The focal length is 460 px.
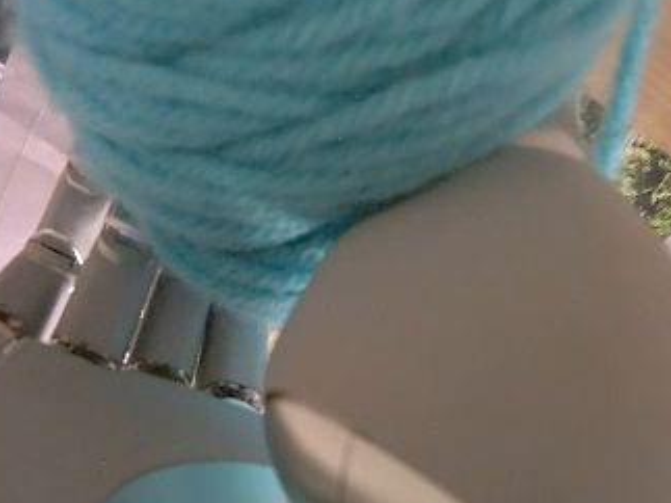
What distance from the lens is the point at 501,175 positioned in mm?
73

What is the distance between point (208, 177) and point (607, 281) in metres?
0.053

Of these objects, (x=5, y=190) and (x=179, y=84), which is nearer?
(x=179, y=84)

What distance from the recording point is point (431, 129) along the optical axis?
72mm

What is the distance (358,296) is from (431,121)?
1.01 inches

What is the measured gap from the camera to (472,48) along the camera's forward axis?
0.071 m

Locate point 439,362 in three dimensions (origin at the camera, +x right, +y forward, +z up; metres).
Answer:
(0.011, 0.057, -0.012)

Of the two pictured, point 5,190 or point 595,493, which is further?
point 5,190

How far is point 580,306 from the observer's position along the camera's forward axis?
2.44 inches

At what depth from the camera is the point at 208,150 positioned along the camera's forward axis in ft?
0.233

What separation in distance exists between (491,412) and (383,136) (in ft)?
0.119

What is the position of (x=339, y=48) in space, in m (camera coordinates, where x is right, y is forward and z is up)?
(0.000, 0.066, 0.026)

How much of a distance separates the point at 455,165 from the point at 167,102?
4.4cm

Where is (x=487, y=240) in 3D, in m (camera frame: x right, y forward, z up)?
(0.018, 0.066, 0.001)

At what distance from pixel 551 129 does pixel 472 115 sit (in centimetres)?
1.4

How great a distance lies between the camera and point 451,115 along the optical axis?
7.2 cm

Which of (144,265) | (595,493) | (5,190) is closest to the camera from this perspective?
(595,493)

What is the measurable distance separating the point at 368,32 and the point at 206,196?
0.106ft

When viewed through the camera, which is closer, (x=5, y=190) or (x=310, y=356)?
(x=310, y=356)

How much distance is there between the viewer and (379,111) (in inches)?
2.72

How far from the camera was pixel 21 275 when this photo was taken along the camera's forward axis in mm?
85

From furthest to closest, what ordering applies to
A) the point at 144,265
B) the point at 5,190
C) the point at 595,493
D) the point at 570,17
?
the point at 5,190
the point at 144,265
the point at 570,17
the point at 595,493

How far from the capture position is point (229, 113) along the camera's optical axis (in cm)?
6.8
